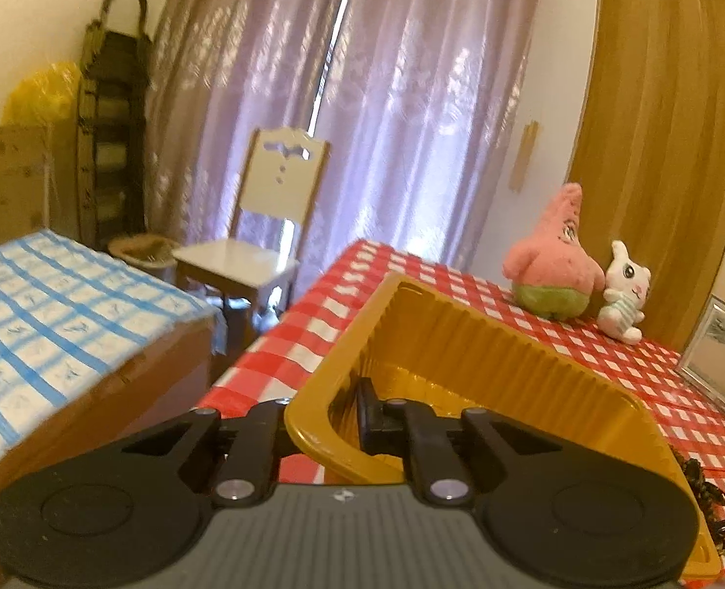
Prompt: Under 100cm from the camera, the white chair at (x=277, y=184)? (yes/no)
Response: No.

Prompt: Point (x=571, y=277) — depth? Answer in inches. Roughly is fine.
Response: I'd estimate 21in.

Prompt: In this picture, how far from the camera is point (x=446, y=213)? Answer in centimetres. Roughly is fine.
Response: That's 150cm.

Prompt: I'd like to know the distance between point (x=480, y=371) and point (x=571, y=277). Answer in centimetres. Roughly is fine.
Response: approx 38cm

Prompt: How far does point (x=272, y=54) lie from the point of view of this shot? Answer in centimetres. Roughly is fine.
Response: Around 137cm.

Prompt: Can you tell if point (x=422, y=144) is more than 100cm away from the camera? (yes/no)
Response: Yes.

